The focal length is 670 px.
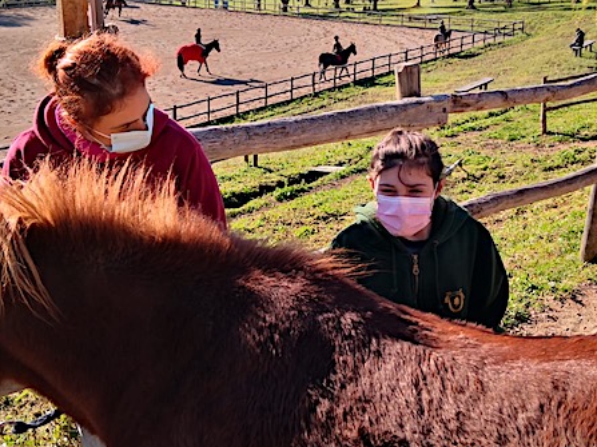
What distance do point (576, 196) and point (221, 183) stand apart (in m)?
6.89

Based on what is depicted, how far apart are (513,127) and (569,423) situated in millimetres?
14698

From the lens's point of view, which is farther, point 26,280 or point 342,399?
point 26,280

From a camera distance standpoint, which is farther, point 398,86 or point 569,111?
point 569,111

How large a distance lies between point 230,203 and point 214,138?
8647 millimetres

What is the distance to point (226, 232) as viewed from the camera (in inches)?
76.2

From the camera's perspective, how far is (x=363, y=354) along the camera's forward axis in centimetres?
157

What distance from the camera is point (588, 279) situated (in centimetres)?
600

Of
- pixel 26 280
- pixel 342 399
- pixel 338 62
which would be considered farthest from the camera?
pixel 338 62

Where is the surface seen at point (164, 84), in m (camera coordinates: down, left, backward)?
(-5.88, 5.61, -27.99)

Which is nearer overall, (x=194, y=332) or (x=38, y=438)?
(x=194, y=332)

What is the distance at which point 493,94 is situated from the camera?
15.8 ft

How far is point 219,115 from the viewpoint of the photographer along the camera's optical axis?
22.5 meters

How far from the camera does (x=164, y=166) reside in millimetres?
2211

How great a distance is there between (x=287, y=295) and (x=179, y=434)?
1.37 feet

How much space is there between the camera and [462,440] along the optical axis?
4.51 feet

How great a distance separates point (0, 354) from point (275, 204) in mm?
9838

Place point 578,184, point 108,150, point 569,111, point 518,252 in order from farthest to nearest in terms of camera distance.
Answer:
point 569,111
point 518,252
point 578,184
point 108,150

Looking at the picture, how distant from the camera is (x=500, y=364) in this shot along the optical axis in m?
1.47

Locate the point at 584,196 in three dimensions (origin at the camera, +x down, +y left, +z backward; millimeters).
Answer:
(-349, -3716, -8474)

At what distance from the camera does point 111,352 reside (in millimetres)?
1827

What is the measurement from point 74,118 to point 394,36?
1655 inches

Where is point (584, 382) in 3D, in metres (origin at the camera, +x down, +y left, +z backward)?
(0.32, -0.59, -1.36)
